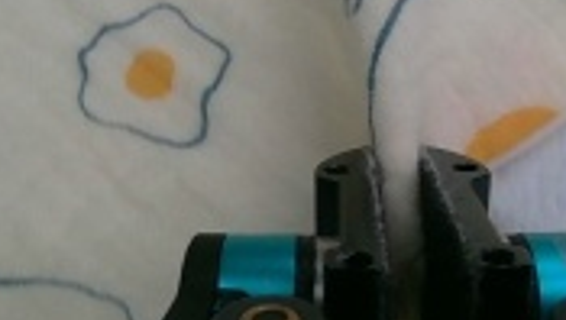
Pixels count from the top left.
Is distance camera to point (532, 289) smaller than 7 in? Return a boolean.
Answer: true
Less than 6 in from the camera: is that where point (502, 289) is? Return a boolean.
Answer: true
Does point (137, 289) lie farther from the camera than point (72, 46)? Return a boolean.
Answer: false
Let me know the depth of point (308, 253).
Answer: 3.2 in from the camera.
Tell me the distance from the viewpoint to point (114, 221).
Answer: Roughly 4.0 in.
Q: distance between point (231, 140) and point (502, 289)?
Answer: I'd say 2.0 in.
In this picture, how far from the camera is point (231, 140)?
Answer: The depth is 4.2 in.
